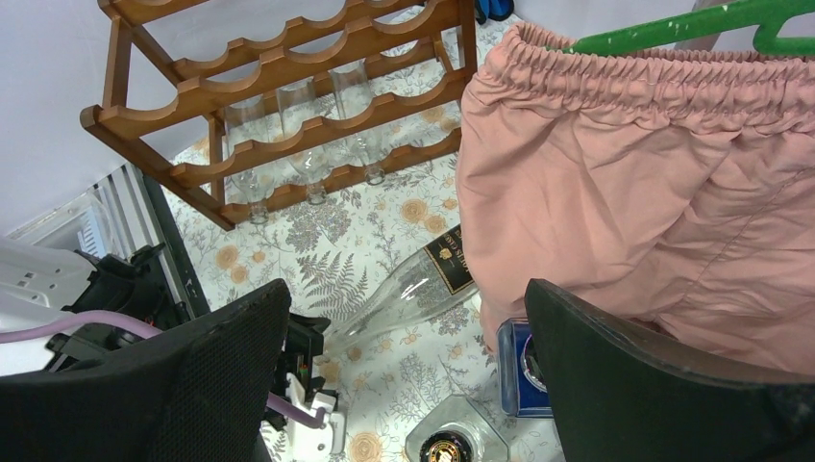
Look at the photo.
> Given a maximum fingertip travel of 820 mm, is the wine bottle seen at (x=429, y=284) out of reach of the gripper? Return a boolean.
false
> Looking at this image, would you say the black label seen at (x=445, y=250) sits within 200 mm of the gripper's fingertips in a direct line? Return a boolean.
false
